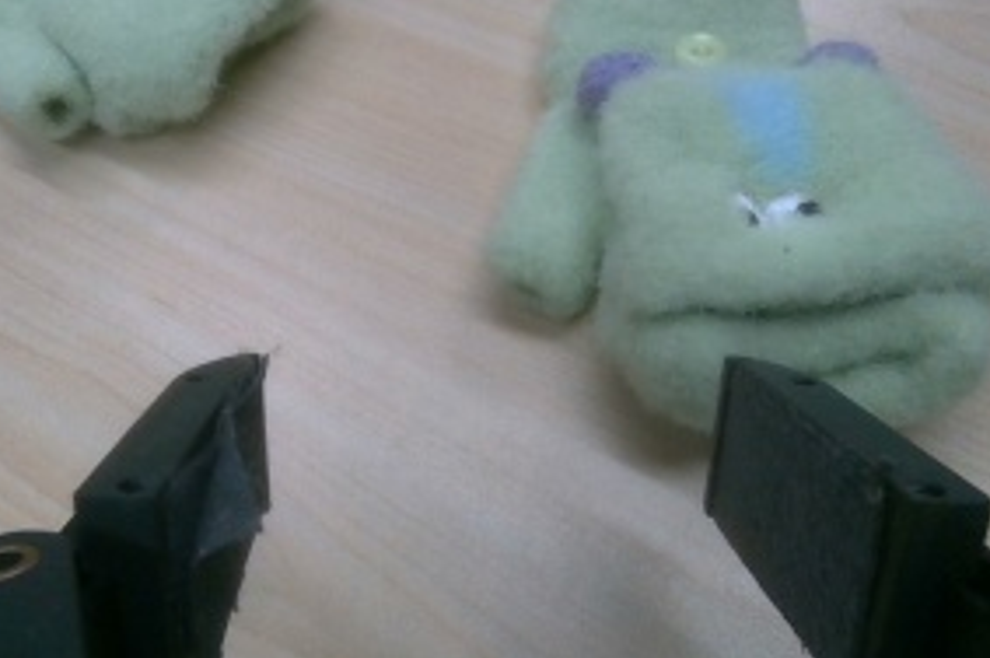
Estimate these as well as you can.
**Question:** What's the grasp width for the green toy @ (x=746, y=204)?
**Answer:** 0.107 m, roughly.

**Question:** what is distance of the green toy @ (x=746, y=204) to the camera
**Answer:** The green toy @ (x=746, y=204) sits about 0.131 m away.

